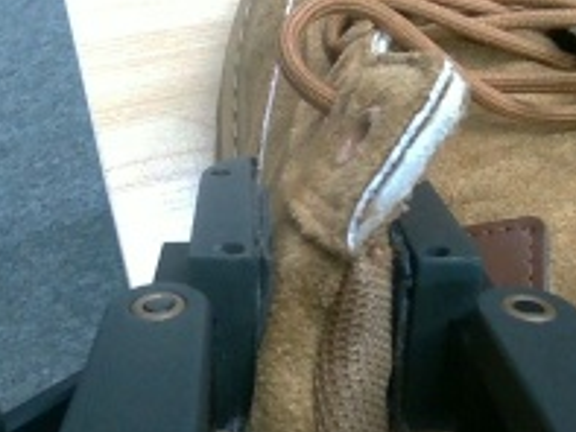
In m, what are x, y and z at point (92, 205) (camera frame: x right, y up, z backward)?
(-0.263, 0.014, -0.840)

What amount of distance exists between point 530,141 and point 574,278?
4.3 centimetres

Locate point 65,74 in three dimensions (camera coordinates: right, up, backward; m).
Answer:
(-0.318, 0.203, -0.895)

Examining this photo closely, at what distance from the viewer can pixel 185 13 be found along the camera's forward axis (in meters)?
0.242

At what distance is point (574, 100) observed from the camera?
0.444 ft

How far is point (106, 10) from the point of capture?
0.239 meters

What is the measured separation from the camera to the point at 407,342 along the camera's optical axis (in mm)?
86

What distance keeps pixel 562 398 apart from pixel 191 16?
212 mm

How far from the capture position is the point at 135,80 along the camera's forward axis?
0.758 feet

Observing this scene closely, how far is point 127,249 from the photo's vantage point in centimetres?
21.0

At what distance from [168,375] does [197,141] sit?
0.547 feet

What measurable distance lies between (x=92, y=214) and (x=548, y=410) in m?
0.826

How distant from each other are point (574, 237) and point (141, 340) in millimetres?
70

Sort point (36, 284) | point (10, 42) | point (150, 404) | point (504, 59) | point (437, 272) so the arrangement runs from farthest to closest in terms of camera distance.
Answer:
point (10, 42) → point (36, 284) → point (504, 59) → point (437, 272) → point (150, 404)

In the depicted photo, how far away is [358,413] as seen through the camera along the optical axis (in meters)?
0.078

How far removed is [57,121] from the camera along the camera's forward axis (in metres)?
0.871

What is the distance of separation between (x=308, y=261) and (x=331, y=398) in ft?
0.059

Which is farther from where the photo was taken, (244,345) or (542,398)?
(244,345)

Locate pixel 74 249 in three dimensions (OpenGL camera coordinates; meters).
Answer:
(-0.280, -0.044, -0.818)

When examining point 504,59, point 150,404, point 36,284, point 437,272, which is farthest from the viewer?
point 36,284

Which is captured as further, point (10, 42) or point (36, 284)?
point (10, 42)

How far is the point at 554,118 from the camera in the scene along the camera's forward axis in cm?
13.1

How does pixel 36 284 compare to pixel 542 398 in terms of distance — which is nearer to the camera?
pixel 542 398
